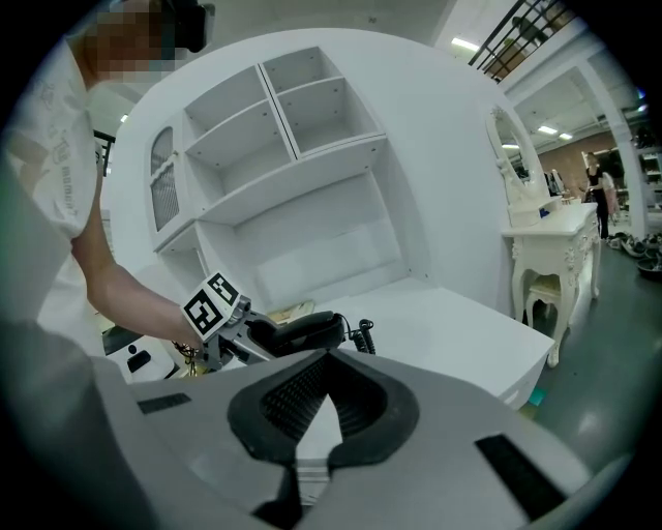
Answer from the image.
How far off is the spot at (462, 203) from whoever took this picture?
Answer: I'd say 617 mm.
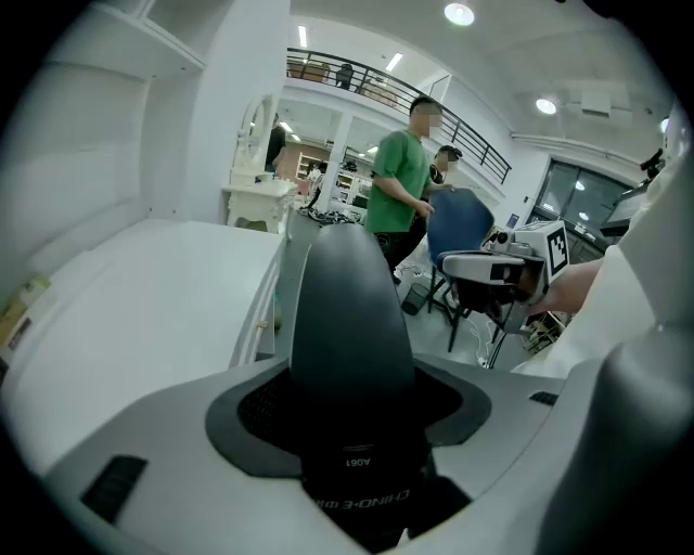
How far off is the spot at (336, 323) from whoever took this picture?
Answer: I'd say 83 mm.
